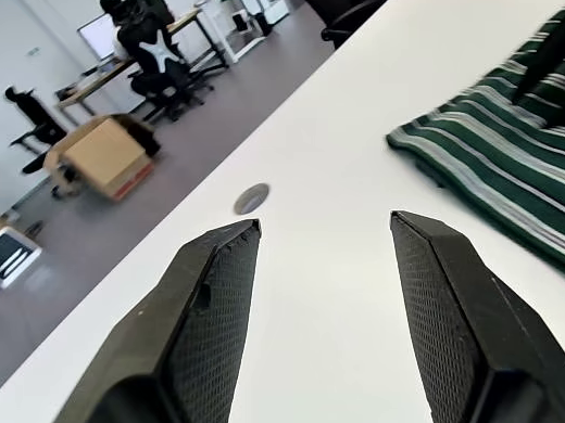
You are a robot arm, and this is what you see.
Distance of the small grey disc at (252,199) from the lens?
~43.3 cm

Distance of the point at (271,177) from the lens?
~45.0 cm

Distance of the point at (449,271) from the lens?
~6.2 cm

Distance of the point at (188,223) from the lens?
~46.5 cm

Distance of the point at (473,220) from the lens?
~25.3 cm

